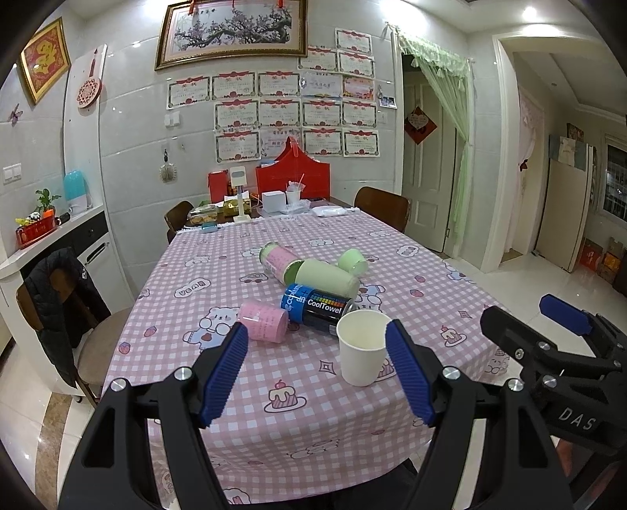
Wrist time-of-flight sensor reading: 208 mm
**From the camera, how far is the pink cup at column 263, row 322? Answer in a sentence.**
The estimated depth of the pink cup at column 263, row 322 from the camera is 35 cm.

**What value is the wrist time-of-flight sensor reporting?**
The wrist time-of-flight sensor is reporting 208 mm.

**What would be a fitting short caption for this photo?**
Grippers facing cups on a checkered tablecloth

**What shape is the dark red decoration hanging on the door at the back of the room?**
It is diamond-shaped, like a square turned on its corner.

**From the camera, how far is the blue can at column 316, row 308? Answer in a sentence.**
From where the picture was taken, the blue can at column 316, row 308 is about 37 cm away.

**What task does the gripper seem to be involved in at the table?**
It seems to be picking up or sorting the cups and the can on the table.

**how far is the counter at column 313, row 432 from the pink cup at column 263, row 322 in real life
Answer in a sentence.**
A straight line from the pink cup at column 263, row 322 to the counter at column 313, row 432 would be 17 cm long.

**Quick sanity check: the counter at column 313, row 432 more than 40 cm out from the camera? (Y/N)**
N

